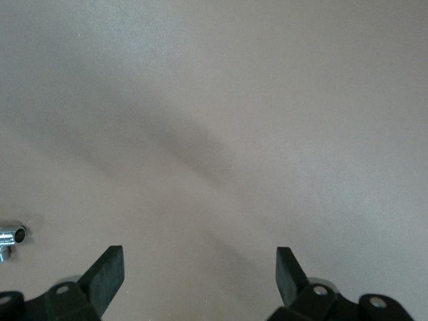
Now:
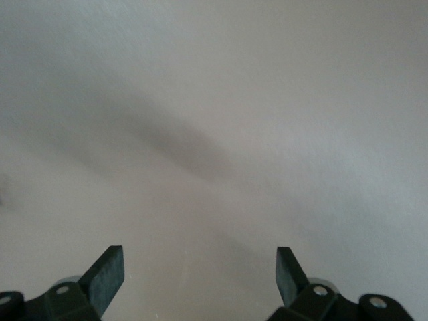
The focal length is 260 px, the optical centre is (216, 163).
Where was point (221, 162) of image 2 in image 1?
[248, 218]
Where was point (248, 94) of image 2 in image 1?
[279, 158]
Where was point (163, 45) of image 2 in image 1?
[202, 108]
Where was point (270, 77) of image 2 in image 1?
[301, 144]
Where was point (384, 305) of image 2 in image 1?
on the gripper
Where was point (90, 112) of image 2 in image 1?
[127, 164]
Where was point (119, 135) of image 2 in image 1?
[152, 187]
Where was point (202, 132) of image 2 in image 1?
[232, 190]
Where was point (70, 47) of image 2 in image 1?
[115, 104]
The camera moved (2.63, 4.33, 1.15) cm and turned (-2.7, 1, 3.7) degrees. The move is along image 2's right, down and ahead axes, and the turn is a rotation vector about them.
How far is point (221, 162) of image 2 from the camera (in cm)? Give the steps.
In image 1: (248, 218)
Lens distortion: small
With the camera's turn undone = (248, 218) rotated by (2.7, -1, -3.7) degrees = (246, 203)
Disparity in y = 203 - 162 = 41 px
Pixels from centre = 203 - 163 = 40 px
Depth = (focal length * move down - pixels from centre * move ahead) / disparity = (260 * 4.33 - 40 * 1.15) / 41 = (1125.8 - 46) / 41 = 1079.8 / 41 = 26.3 cm
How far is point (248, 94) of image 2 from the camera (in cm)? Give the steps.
In image 1: (279, 158)
Lens distortion: small
With the camera's turn undone = (279, 158) rotated by (2.7, -1, -3.7) degrees = (274, 142)
Disparity in y = 142 - 94 = 48 px
Pixels from centre = 142 - 163 = -21 px
Depth = (focal length * move down - pixels from centre * move ahead) / disparity = (260 * 4.33 - (-21) * 1.15) / 48 = (1125.8 - (-24.15)) / 48 = 1149.95 / 48 = 24.0 cm
